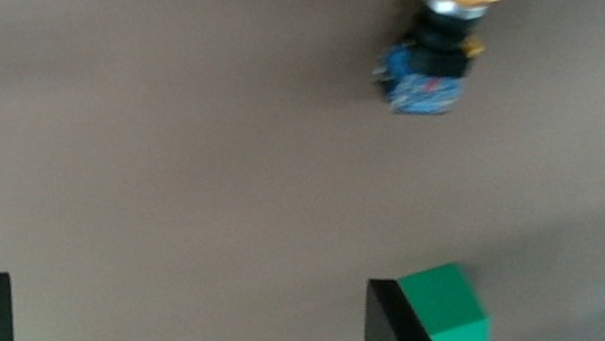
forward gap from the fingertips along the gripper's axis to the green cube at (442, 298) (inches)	10.5
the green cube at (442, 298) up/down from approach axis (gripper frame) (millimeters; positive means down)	+119
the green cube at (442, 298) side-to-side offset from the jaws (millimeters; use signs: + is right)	+168
